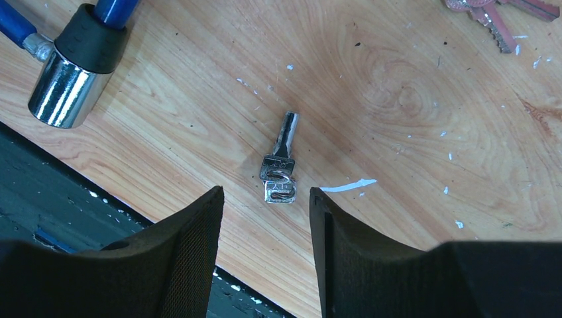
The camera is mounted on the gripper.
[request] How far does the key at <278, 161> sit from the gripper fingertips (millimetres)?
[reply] 19 millimetres
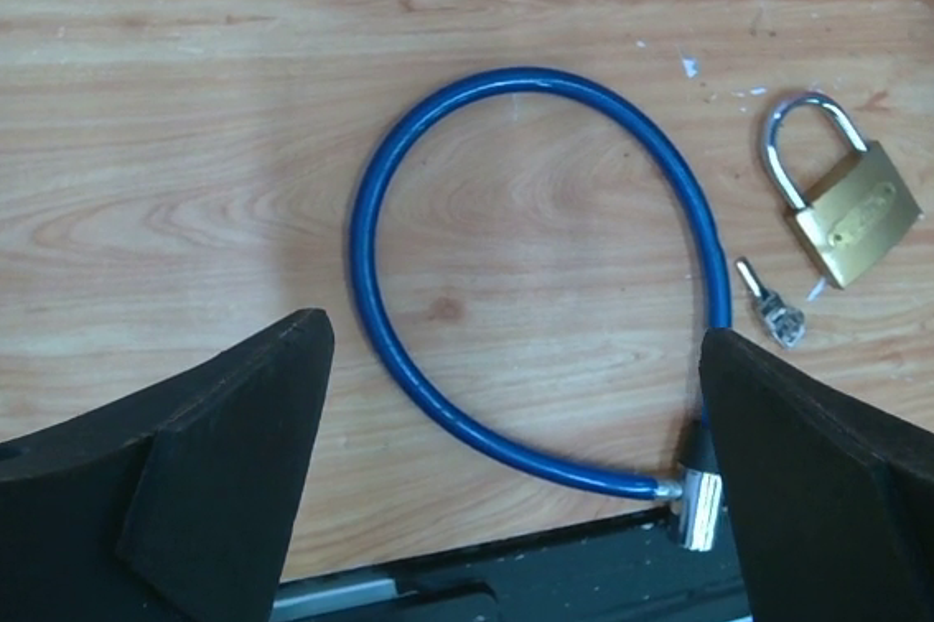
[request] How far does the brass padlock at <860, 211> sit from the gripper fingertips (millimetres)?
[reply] 291 millimetres
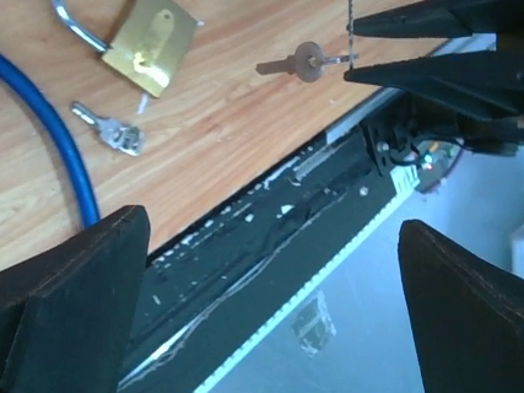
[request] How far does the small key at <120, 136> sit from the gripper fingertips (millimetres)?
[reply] 243 millimetres
